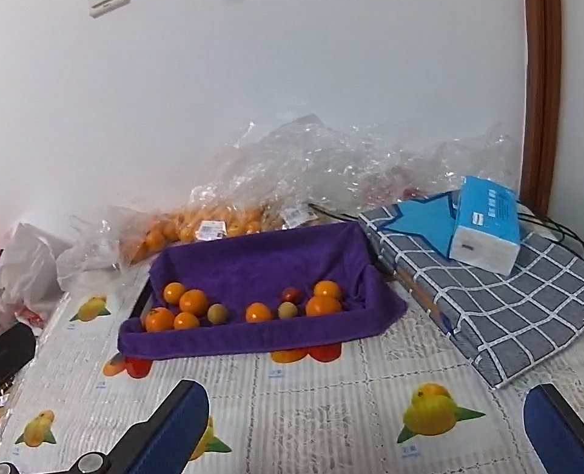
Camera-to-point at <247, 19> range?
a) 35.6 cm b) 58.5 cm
b
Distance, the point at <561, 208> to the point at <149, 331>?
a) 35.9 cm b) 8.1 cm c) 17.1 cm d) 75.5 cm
d
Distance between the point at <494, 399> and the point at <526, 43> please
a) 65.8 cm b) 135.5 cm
a
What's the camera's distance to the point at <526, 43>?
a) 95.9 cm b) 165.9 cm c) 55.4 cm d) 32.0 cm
c
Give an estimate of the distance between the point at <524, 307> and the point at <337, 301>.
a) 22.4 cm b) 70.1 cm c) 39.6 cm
a
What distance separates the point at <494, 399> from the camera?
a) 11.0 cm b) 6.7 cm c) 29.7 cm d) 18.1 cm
c
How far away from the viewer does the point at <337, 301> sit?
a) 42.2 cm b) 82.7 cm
a
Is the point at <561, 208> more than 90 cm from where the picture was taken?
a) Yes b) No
b
